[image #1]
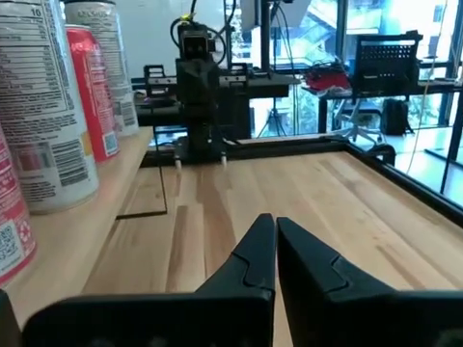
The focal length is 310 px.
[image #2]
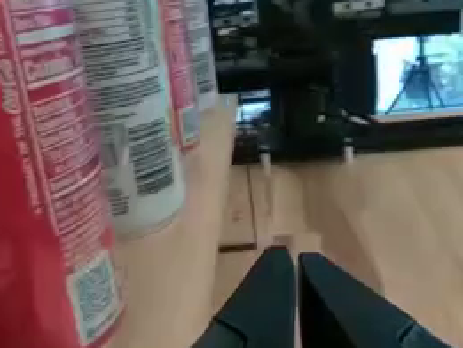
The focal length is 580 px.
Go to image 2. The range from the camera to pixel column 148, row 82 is 22.3cm.
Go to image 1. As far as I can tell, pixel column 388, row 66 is 227.5cm from the camera.
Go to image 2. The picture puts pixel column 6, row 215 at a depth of 13.0cm.
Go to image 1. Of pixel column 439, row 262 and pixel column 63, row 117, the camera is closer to pixel column 63, row 117.
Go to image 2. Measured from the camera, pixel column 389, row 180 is 66.1cm away.
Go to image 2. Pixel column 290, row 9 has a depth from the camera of 54.6cm.
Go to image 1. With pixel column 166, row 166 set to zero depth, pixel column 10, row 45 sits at -57.1cm.
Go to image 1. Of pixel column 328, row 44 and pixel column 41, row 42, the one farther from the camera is pixel column 328, row 44.
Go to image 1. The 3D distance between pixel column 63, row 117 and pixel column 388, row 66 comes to 256.0cm.
